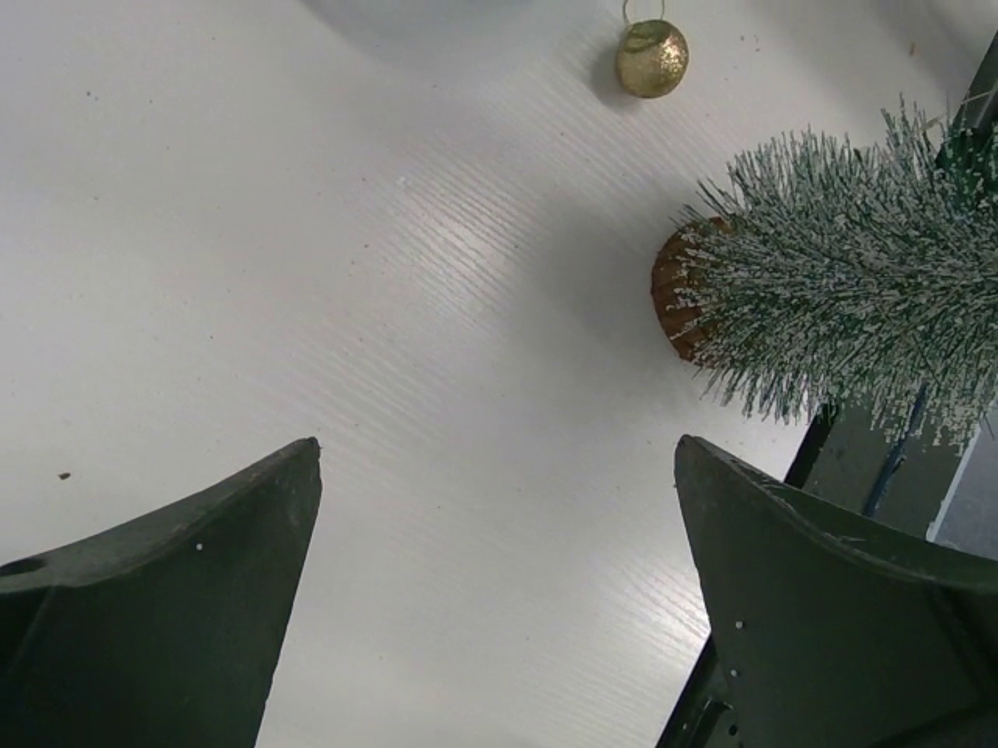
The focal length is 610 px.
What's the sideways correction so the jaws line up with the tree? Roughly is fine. 13 cm right
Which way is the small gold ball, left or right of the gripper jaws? right
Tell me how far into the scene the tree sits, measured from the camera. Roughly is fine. 23 cm
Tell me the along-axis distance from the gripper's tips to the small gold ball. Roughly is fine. 24 cm
